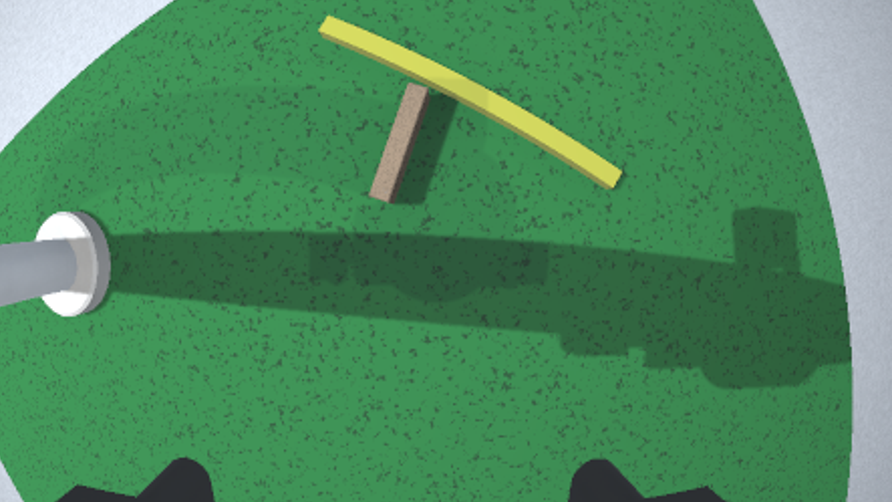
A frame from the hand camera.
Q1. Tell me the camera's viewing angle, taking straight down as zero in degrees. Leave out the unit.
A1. 3

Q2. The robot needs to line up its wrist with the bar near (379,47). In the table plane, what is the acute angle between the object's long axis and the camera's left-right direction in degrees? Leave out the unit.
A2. 30

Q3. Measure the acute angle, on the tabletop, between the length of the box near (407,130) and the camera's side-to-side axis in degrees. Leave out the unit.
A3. 71

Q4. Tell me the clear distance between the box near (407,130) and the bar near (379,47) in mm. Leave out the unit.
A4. 9

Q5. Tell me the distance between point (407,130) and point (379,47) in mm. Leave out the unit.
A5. 68

